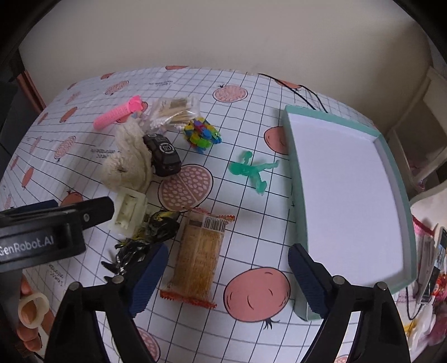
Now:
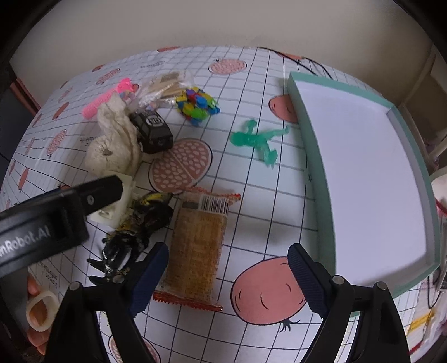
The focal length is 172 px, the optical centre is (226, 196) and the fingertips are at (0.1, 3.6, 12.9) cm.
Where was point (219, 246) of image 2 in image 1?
[217, 256]
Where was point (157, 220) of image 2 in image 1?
[167, 233]
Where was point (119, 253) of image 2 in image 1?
[132, 258]
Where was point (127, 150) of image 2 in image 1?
[142, 172]
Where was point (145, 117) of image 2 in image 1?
[158, 143]
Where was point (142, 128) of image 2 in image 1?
[156, 153]
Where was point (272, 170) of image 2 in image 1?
[262, 197]
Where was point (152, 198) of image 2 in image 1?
[164, 215]
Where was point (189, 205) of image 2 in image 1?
[195, 223]
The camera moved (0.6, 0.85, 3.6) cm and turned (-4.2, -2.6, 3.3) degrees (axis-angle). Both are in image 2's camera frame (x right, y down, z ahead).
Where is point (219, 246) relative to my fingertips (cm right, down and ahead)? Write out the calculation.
In image 1: (217, 256)
Lens distortion: small
Without the rotation = (217, 256) rotated by (4.2, 2.6, -3.3) degrees = (228, 242)
Disparity in x = 228 − 219 = 9 px, too small to triangulate
Depth by eye ≈ 11.7 cm
Right of the camera = (x − centre x) × depth ÷ focal length = (219 − 226) × 11.7 ÷ 172 = -0.5 cm
Down from the camera = (y − centre y) × depth ÷ focal length = (246 − 196) × 11.7 ÷ 172 = 3.4 cm
Offset = (right, down, depth) − fingertips = (-0.5, 3.4, 11.7) − (0.1, 3.6, 12.9) = (-0.6, -0.2, -1.2) cm
Between the fingers? yes
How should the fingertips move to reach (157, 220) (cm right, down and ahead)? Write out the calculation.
In image 1: (167, 233)
Lens distortion: small
Without the rotation = (167, 233) rotated by (4.2, 2.6, -3.3) degrees = (178, 223)
Disparity in x = 178 − 157 = 21 px
Pixels from centre = 178 − 226 = -48 px
Depth = (focal length × move right − pixels from centre × move ahead) ÷ disparity = (172 × 0.6 − (-48) × 3.6) ÷ 21 = (103.2 − (-172.8)) ÷ 21 = 276 ÷ 21 = 13.1 cm
Right of the camera ≈ -5.6 cm
Down from the camera ≈ 1.9 cm
Offset = (right, down, depth) − fingertips = (-5.6, 1.9, 13.1) − (0.1, 3.6, 12.9) = (-5.7, -1.7, 0.2) cm
Between the fingers? no
